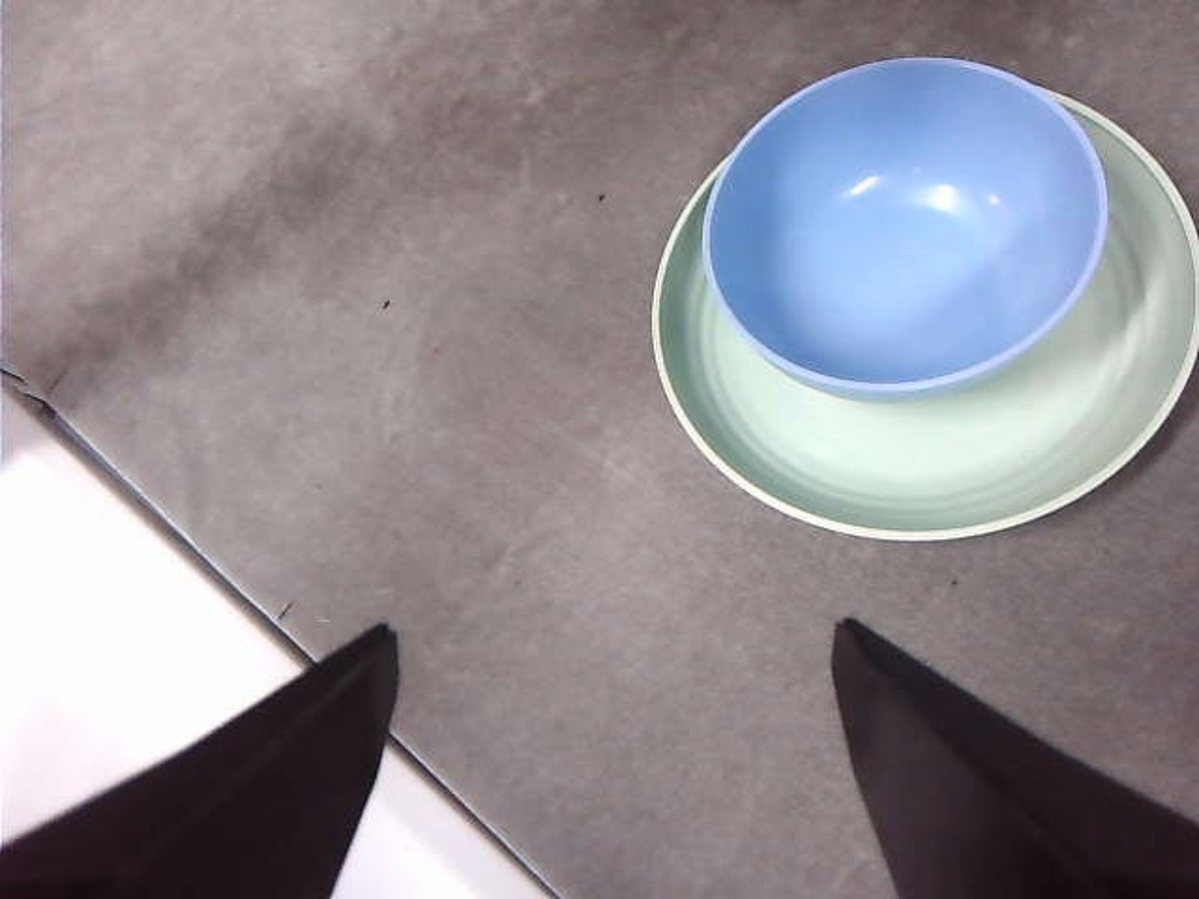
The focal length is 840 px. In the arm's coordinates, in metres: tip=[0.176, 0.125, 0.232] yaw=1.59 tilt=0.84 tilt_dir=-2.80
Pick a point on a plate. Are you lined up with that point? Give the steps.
Plate: pixel (975, 448)
Spot straight below the gripper: (805, 755)
Gap right in the image: about 0.073 m
Gap up in the image: about 0.110 m
Image right, in the arm's axes = (cos(yaw), sin(yaw)) = (cos(1.59), sin(1.59)) = (-0.019, 1.000)
Image up, in the arm's axes = (-sin(yaw), cos(yaw)) = (-1.000, -0.019)
Move = gap right * image right + gap up * image up = 0.073 * (-0.019, 1.000) + 0.110 * (-1.000, -0.019) = (-0.111, 0.071) m
Target = tip + move = (0.176, 0.125) + (-0.111, 0.071) = (0.065, 0.196) m
Length of the move = sqrt((-0.111)^2 + 0.071^2) = 0.132 m
Lined up (within 0.02 m)? 0.132 >= 0.02, so no
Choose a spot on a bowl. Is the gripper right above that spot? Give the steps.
Bowl: pixel (903, 220)
Spot straight below the gripper: (805, 755)
Gap right in the image: about 0.060 m
Gap up in the image: about 0.217 m
Image right, in the arm's axes = (cos(yaw), sin(yaw)) = (cos(1.59), sin(1.59)) = (-0.019, 1.000)
Image up, in the arm's axes = (-sin(yaw), cos(yaw)) = (-1.000, -0.019)
Move = gap right * image right + gap up * image up = 0.060 * (-0.019, 1.000) + 0.217 * (-1.000, -0.019) = (-0.218, 0.056) m
Target = tip + move = (0.176, 0.125) + (-0.218, 0.056) = (-0.042, 0.181) m
Length of the move = sqrt((-0.218)^2 + 0.056^2) = 0.225 m
Lined up (within 0.02 m)? 0.225 >= 0.02, so no
